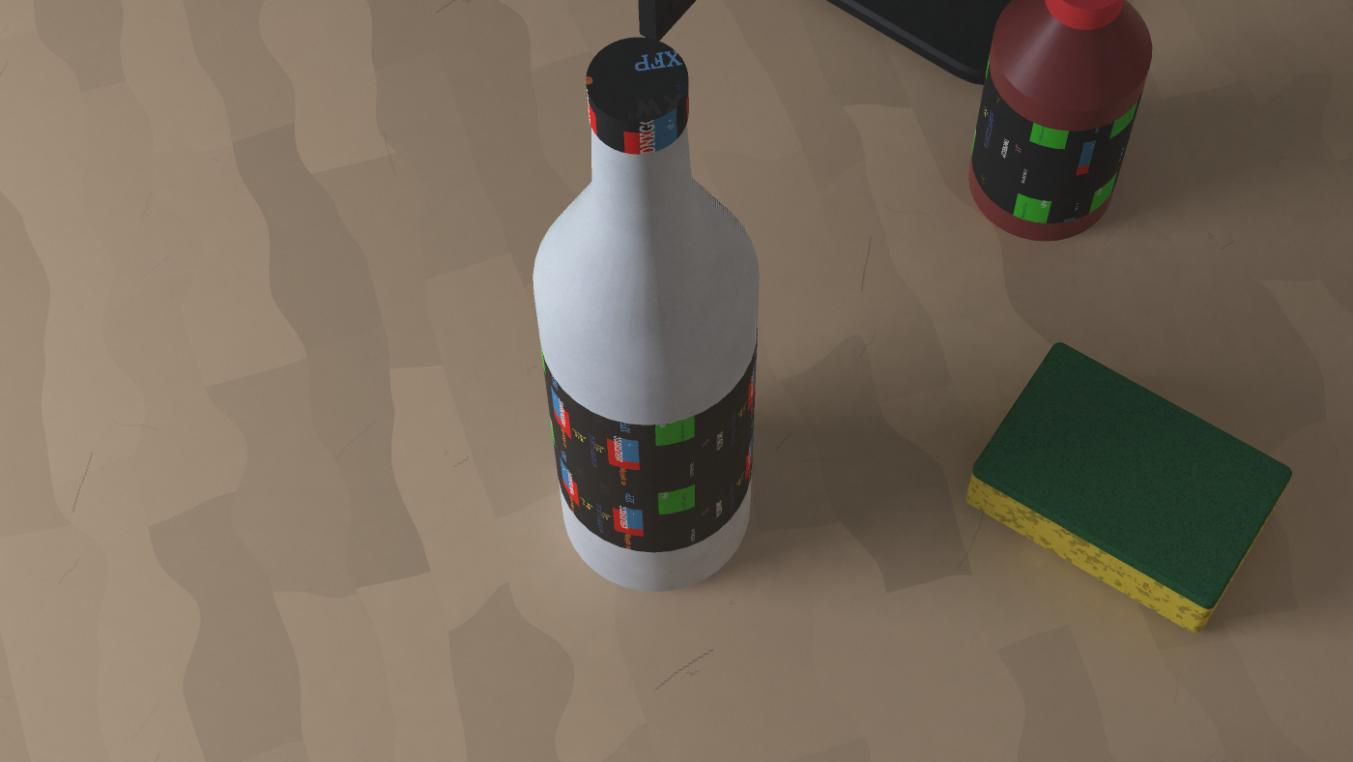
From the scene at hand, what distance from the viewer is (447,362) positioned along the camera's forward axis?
986 mm

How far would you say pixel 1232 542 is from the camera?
909 millimetres

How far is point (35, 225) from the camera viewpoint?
101.8 centimetres

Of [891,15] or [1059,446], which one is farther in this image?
[891,15]

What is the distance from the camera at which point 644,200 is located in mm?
718

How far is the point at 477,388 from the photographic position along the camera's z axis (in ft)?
3.21

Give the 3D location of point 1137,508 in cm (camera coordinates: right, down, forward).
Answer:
(18.0, 4.9, 91.6)

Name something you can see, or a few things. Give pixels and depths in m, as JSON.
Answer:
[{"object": "bottle", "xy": [648, 338], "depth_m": 0.762}]

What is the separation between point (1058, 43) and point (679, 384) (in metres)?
0.23

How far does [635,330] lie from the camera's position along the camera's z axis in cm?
76.0

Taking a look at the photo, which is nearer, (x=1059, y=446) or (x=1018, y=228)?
(x=1059, y=446)

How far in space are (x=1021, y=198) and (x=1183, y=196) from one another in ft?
0.27

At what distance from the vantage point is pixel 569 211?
0.77 m

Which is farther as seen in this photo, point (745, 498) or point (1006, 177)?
point (1006, 177)

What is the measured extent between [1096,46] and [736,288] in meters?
0.22

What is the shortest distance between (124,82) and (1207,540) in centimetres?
51.2

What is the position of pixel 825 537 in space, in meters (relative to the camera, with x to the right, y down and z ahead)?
(0.060, 0.063, 0.947)

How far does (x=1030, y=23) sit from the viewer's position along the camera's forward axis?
3.010 ft
